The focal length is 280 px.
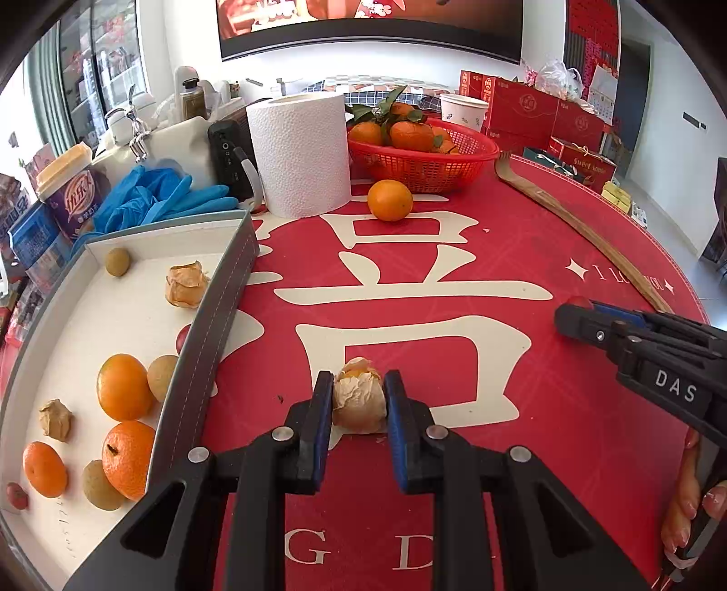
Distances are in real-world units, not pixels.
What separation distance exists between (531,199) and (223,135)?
0.326 metres

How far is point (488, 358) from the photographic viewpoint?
13.6cm

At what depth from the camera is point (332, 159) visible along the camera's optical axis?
19.7cm

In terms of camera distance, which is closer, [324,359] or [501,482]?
[501,482]

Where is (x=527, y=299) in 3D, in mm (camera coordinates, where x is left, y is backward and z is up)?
(-114, -161, 7)

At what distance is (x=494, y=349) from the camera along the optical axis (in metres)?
0.140

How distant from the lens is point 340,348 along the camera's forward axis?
14.4 centimetres

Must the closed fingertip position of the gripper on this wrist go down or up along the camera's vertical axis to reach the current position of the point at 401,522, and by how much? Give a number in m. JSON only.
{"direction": "down", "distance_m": 0.052}

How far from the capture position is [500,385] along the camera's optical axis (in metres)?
0.126

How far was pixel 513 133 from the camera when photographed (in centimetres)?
101.9

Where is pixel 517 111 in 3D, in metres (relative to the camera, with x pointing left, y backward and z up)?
(-0.783, -0.927, 0.966)

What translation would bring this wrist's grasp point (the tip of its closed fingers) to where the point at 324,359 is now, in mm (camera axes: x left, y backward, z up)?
(16, -9, 10)

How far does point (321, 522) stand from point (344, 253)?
16.2 cm

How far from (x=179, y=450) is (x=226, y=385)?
0.045 meters

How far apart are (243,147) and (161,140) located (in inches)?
3.52

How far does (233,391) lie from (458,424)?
111 mm

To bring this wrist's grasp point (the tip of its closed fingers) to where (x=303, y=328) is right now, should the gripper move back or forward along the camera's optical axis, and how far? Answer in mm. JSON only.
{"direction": "forward", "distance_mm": 22}

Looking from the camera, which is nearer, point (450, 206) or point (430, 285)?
point (430, 285)

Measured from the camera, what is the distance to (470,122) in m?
0.294

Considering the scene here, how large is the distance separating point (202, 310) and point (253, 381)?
0.144 feet

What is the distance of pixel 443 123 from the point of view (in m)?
0.282

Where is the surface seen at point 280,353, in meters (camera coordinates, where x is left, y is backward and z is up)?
(0.040, -0.142, -0.023)

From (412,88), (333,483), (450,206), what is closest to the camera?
(333,483)

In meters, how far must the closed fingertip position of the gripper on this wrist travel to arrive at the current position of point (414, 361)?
0.032

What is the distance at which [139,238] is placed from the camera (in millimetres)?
181

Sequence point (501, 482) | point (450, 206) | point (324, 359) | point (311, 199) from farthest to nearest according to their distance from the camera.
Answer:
point (450, 206)
point (311, 199)
point (324, 359)
point (501, 482)

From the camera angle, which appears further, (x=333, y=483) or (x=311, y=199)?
(x=311, y=199)
